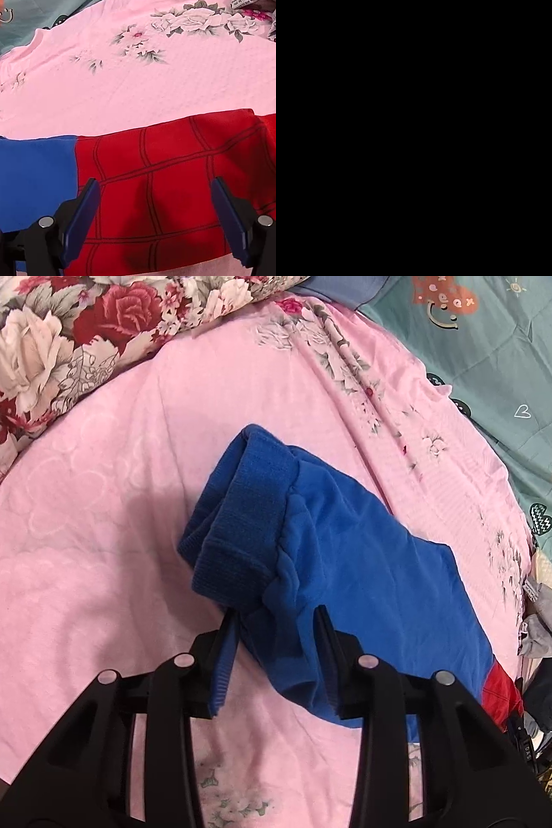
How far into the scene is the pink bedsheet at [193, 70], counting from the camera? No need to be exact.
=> 260 mm
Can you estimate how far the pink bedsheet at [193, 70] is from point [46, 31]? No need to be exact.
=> 516 mm
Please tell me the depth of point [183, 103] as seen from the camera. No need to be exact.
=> 231 mm
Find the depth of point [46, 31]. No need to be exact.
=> 536 mm
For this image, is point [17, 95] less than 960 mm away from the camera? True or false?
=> true
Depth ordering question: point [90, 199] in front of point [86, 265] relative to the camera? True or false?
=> true
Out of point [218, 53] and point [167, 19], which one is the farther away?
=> point [167, 19]
